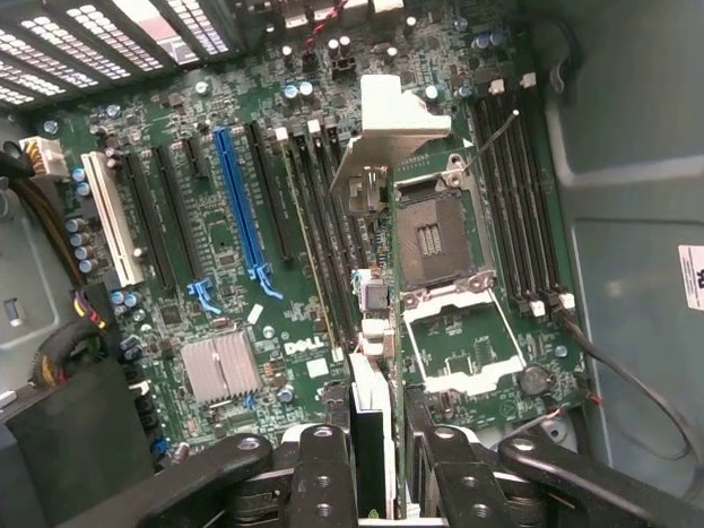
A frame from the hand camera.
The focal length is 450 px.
I'm wondering how far point (524, 257) is from point (74, 301). I need it in cm. Just the number.
Answer:
30.0
I'm wondering how far point (290, 105) is from point (36, 364). I need it in cm. Just the number.
Answer:
20.8
I'm wondering how far point (479, 433) is from point (632, 505). I need it in cm. Just the number.
Answer:
25.9
I need to know which is nearer the camera, point (36, 364) or point (74, 301).
Answer:
point (36, 364)
Point (290, 105) further away than point (632, 505)?
Answer:
yes
How far from the camera would you say point (524, 257) is? I need it in cm. Just the number.
Answer:
30.1
Would you say point (479, 433) is behind point (619, 267), depth-wise, from the camera's view?
Answer:
yes
